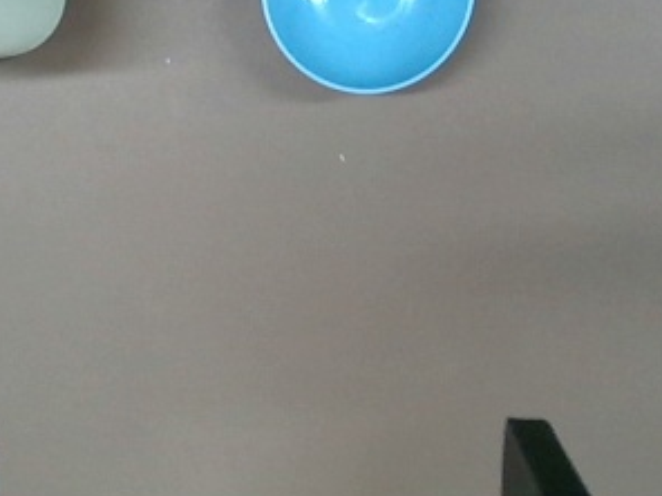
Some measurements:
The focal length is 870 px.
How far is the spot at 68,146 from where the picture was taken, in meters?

0.613 m

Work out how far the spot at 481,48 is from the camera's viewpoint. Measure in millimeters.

599 mm

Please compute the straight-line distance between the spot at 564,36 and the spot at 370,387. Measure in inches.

11.3 in

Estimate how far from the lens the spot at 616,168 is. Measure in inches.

24.3 in

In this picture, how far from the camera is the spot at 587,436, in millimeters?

662 mm

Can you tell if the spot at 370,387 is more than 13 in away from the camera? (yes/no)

Yes

